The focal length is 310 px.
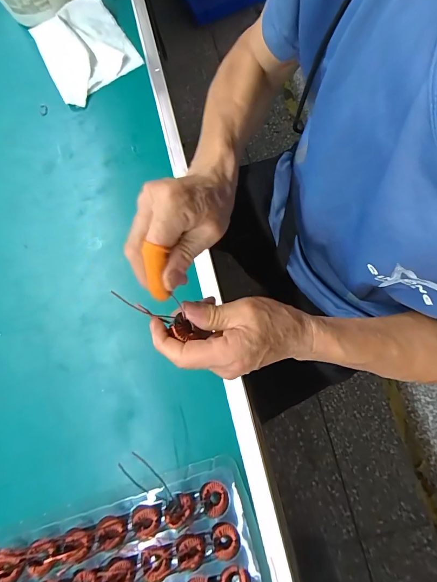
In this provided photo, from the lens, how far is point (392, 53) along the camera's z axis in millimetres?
157

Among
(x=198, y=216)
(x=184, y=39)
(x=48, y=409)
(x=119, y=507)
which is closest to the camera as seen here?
(x=198, y=216)

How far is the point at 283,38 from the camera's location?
0.241 meters

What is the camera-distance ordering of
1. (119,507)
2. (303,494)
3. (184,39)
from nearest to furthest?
(119,507) → (303,494) → (184,39)

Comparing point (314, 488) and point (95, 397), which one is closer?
point (95, 397)

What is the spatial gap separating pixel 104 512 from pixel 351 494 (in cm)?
90.3

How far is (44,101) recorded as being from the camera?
39.6cm

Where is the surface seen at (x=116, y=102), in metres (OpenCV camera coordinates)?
(-0.139, -0.264, 0.391)

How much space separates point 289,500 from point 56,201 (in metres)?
1.026

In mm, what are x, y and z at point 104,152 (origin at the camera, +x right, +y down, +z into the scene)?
(-146, -184, 379)

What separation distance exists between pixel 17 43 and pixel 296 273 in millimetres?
536

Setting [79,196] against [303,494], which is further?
[303,494]

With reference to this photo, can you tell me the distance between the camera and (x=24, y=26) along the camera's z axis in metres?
0.399

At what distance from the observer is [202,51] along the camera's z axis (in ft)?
3.771

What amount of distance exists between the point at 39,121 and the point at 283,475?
1078 mm

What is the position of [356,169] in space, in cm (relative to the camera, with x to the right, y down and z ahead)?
(10.9, -9.8, 22.5)

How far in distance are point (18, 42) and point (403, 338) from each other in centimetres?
63.0

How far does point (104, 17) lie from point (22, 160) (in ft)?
0.770

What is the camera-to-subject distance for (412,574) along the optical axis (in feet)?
3.118

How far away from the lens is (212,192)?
0.787ft

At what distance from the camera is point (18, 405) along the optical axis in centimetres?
37.3

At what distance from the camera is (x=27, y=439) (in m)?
0.369

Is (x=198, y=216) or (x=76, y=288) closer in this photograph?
(x=198, y=216)
